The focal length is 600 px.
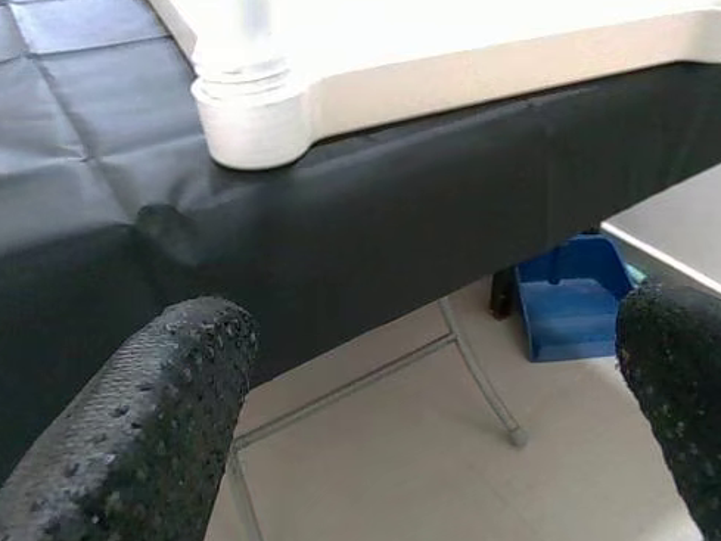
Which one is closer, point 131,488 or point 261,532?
point 131,488

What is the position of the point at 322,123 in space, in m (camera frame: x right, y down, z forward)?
(-0.021, -0.082, 0.325)

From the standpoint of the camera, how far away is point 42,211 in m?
0.303

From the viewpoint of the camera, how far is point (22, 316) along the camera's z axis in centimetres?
27.9

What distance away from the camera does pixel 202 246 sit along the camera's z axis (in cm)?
30.3

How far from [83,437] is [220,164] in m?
0.288

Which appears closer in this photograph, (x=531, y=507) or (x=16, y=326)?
(x=16, y=326)

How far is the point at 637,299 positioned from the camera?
96 millimetres

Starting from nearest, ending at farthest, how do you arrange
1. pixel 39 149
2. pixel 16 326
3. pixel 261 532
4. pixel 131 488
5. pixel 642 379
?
pixel 131 488
pixel 642 379
pixel 16 326
pixel 39 149
pixel 261 532

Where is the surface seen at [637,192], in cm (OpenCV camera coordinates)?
(21.7, -6.2, 45.0)

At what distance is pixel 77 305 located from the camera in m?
0.289

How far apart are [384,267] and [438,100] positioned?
0.106 meters

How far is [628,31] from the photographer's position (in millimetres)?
390

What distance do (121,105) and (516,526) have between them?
31.59 inches

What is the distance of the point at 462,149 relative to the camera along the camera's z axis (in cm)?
35.2

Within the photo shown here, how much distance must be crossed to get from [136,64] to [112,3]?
200 millimetres

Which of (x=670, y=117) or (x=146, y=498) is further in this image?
(x=670, y=117)

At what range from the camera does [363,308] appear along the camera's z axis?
37.1cm

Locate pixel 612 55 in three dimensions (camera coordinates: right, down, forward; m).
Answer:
(0.173, -0.148, 0.392)

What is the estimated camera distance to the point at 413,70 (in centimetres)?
33.7

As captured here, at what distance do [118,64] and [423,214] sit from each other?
0.283 metres

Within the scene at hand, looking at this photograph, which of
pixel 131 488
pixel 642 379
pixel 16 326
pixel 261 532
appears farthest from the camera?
pixel 261 532

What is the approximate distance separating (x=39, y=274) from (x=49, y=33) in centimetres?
35.5
